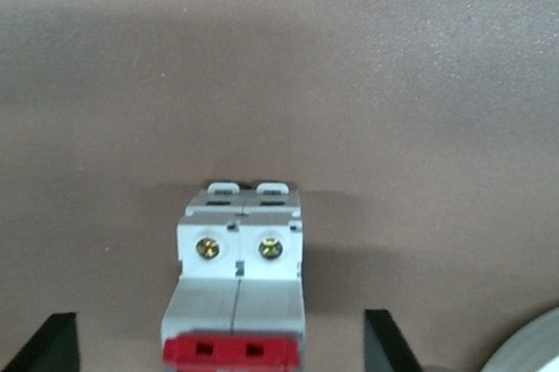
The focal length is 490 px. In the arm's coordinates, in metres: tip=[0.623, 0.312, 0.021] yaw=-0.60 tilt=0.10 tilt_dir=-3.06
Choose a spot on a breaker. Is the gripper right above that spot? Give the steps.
Breaker: pixel (234, 324)
Spot straight below the gripper: (220, 320)
Offset right in the image: about 0.009 m
Offset up in the image: about 0.022 m
Image right, in the arm's axes = (cos(yaw), sin(yaw)) = (cos(-0.60), sin(-0.60)) = (0.825, -0.565)
Image up, in the arm's axes = (-sin(yaw), cos(yaw)) = (0.565, 0.825)
Move = offset right * image right + offset up * image up = 0.009 * (0.825, -0.565) + 0.022 * (0.565, 0.825) = (0.020, 0.013) m
Target = tip + move = (0.623, 0.312) + (0.020, 0.013) = (0.643, 0.325) m
Length of the move = sqrt(0.020^2 + 0.013^2) = 0.024 m
Lined up (within 0.02 m)? 0.024 >= 0.02, so no
